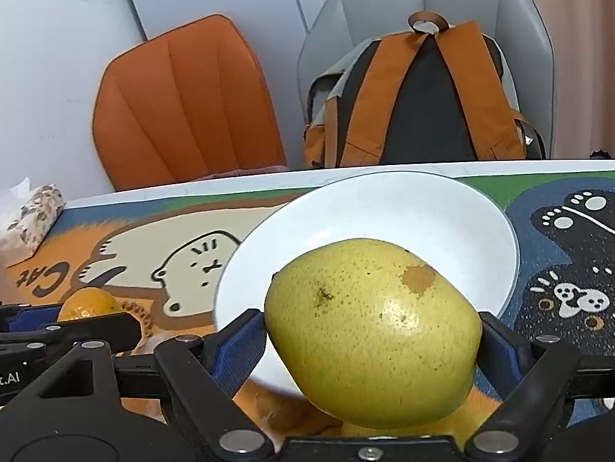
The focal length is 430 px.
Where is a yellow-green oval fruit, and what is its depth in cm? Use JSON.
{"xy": [372, 333], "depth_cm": 10.9}
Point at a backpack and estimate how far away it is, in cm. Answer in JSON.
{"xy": [416, 97], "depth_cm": 65.0}
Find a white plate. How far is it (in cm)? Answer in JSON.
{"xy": [442, 220], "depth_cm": 32.9}
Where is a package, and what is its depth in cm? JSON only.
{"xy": [24, 212], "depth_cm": 52.2}
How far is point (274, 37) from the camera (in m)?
1.011
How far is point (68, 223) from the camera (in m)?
0.567
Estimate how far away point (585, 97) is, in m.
1.361
